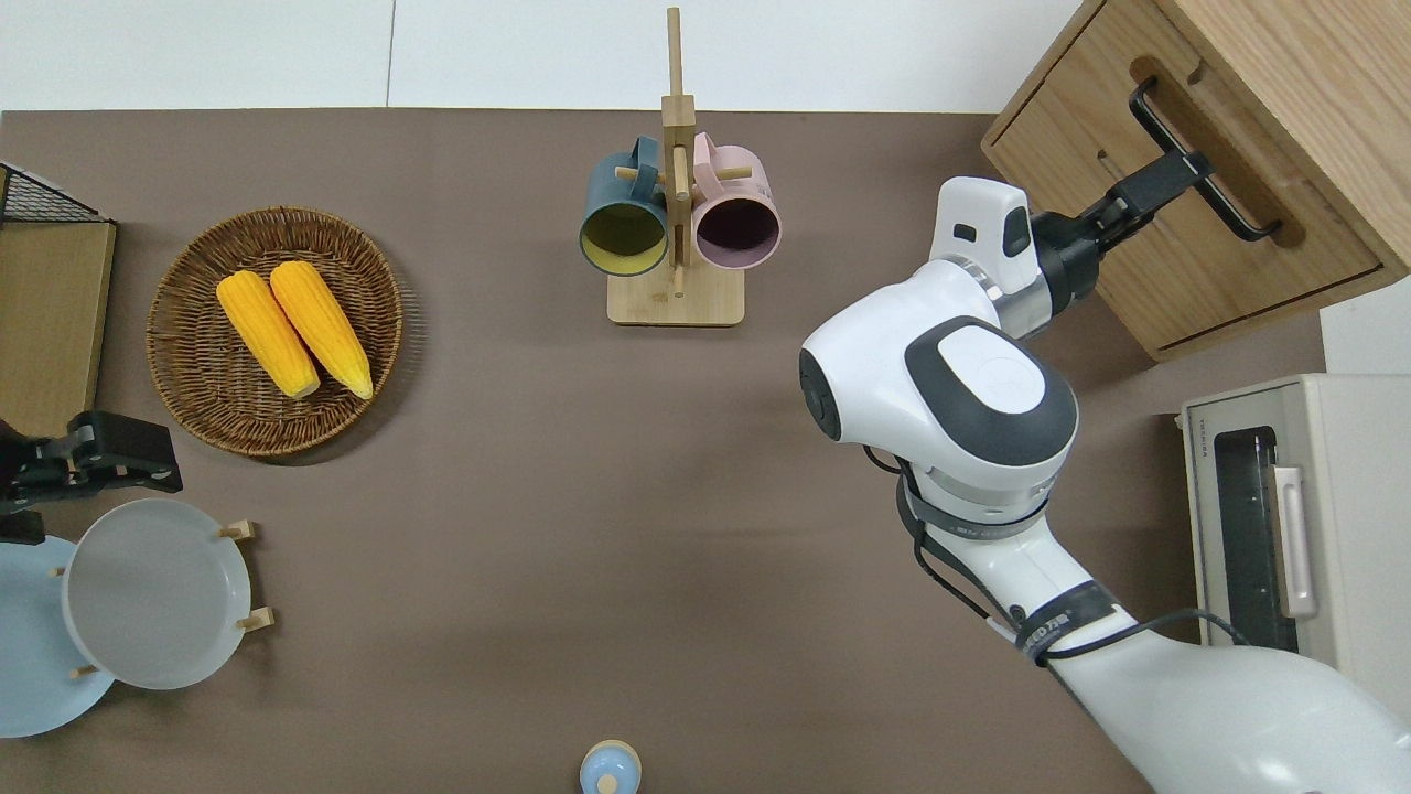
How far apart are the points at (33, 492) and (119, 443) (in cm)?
5.0
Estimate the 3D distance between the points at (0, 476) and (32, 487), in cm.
3.9
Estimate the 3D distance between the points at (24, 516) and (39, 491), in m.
0.101
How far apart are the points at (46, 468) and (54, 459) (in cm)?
0.6
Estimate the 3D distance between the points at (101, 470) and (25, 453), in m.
0.050
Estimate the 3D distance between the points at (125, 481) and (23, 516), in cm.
9.9
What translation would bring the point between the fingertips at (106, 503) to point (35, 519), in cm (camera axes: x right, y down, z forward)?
-4.1, 1.0, -0.8
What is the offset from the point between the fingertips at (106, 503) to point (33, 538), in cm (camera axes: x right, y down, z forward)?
-3.6, 2.1, -1.5
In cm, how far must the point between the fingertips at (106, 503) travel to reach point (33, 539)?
4.4
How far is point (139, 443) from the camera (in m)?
0.456
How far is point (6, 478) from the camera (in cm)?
40.0
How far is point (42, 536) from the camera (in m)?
0.510
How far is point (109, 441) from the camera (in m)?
0.434
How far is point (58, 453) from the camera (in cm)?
42.7
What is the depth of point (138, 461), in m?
0.455
